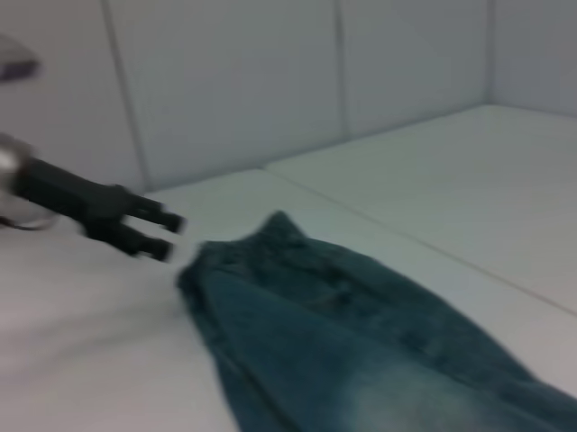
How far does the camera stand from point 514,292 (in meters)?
0.506

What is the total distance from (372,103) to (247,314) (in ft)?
2.052

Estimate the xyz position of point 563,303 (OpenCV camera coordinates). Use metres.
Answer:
(0.236, 0.076, 0.484)

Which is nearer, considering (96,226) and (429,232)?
(96,226)

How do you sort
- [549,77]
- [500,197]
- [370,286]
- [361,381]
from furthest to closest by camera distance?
[549,77], [500,197], [370,286], [361,381]

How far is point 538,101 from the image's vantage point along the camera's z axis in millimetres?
1069

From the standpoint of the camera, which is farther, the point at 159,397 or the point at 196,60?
the point at 196,60

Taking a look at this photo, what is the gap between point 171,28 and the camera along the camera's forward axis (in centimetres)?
78.4

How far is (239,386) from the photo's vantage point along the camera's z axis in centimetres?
41.1

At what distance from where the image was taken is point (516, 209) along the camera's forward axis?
0.680 meters

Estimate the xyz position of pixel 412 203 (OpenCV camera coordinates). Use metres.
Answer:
(0.156, -0.018, 0.721)

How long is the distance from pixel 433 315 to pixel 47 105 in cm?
58.0

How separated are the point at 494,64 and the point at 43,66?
0.830m

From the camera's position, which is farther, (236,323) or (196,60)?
(196,60)

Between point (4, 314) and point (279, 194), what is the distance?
1.266 feet

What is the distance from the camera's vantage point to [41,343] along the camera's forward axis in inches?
19.39

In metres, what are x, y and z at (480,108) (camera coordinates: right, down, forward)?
(0.400, -0.234, 1.177)

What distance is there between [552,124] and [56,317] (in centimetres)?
90.0

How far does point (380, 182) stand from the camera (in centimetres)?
80.8

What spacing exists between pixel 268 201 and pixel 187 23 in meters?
0.282

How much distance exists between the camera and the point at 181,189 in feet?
2.788

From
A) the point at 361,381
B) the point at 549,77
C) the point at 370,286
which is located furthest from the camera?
the point at 549,77

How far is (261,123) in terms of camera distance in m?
0.907
